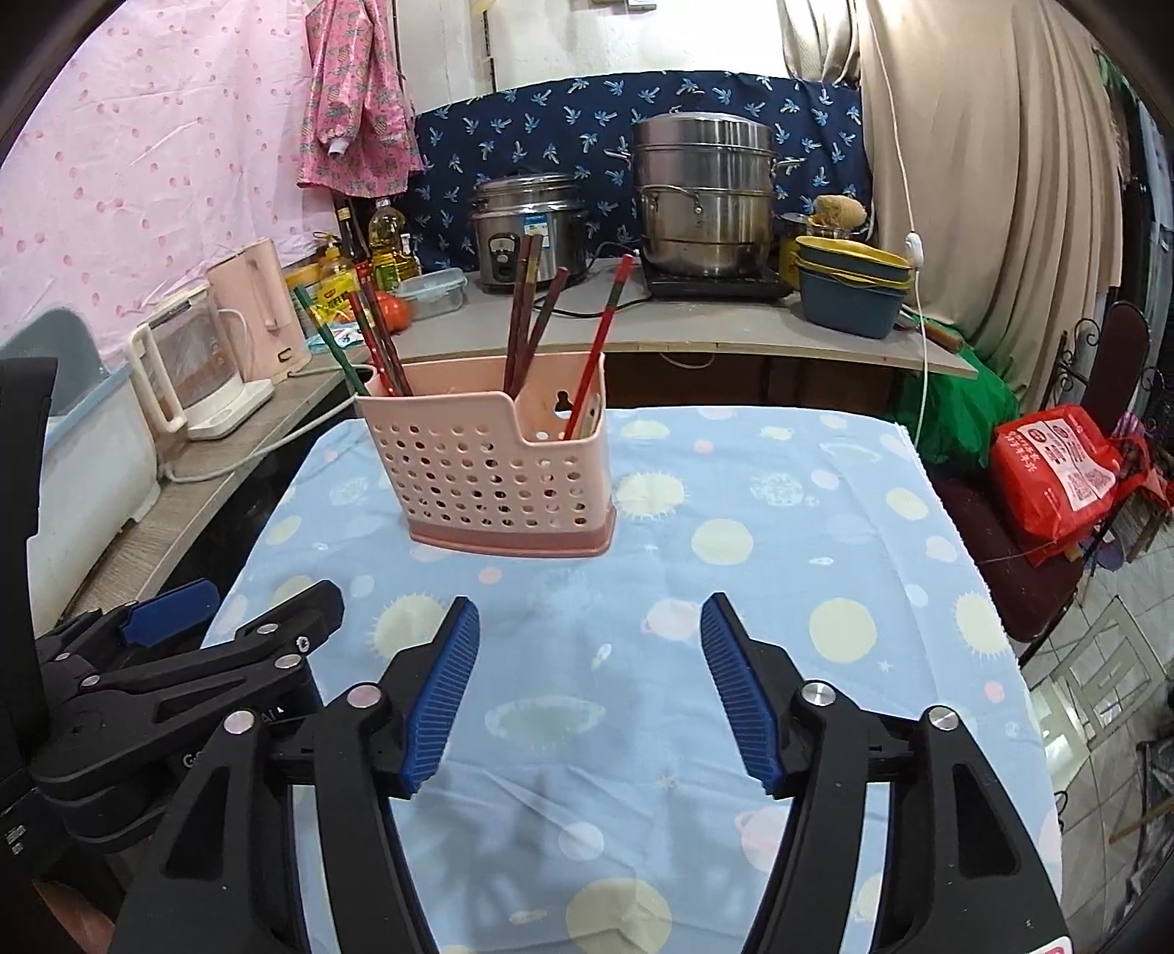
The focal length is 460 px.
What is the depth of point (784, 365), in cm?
76.4
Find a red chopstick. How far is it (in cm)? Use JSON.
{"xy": [621, 276], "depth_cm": 29.2}
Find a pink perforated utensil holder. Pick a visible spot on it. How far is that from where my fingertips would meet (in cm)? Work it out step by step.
Where the fingertips would meet: pixel (593, 619), depth ≈ 12.9 cm
Pink perforated utensil holder: pixel (483, 475), depth ≈ 32.8 cm
Forward = object depth − fingertip depth = 32.8 − 12.9 = 19.9 cm
Right of the fingertips ≈ -7.9 cm
Down from the fingertips ≈ -5.0 cm
Distance = √(forward² + right² + down²) = √(19.9² + (-7.9)² + (-5.0)²) = 22.0 cm
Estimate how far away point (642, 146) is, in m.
0.659
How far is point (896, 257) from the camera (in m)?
0.616
